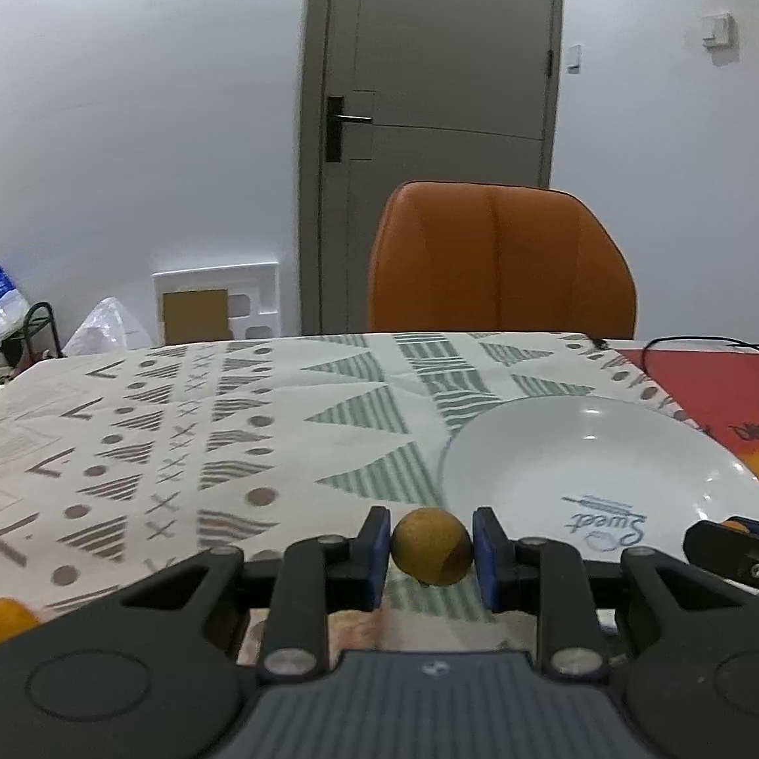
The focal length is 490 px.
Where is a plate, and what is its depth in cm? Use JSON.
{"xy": [604, 475], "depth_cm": 32.0}
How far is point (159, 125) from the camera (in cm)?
125.2
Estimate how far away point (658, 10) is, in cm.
87.6
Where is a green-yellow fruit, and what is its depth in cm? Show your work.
Position in the image: (430, 540)
Opposite edges: (413, 577), (452, 516)
Apparent size = sqrt((452 - 413)^2 + (577 - 516)^2) = 72 px
True size: about 2.0 cm
Distance from the camera = focal length * true size / apparent size = 490 * 2.0 / 72 = 13.6 cm
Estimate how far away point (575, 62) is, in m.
1.326
